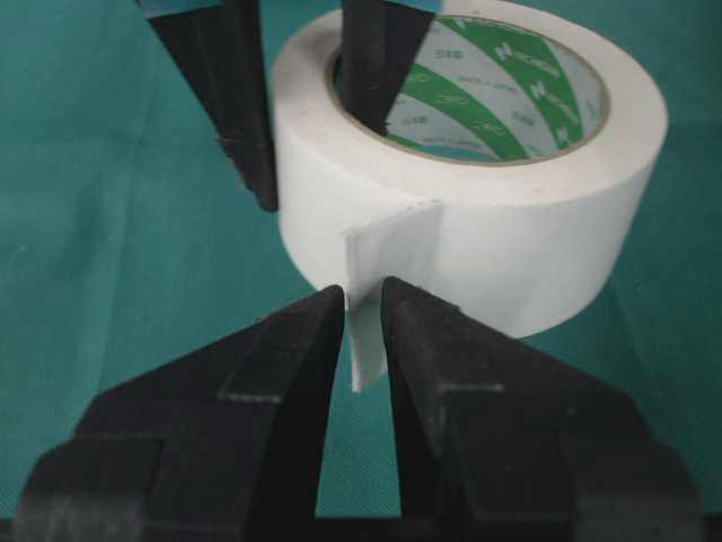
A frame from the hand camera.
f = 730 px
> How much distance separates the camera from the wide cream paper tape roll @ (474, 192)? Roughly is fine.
Around 0.16 metres.
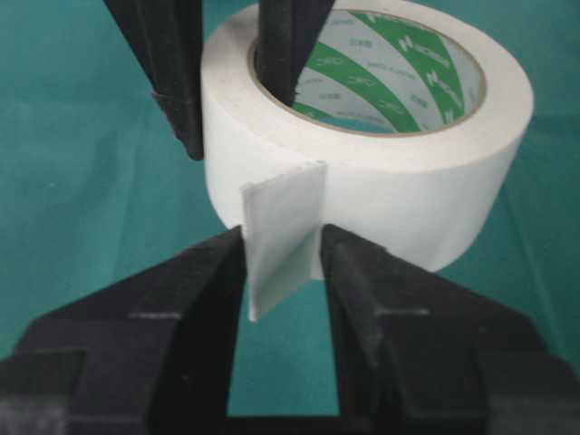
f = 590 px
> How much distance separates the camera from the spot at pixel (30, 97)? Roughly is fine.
Around 0.45 metres.
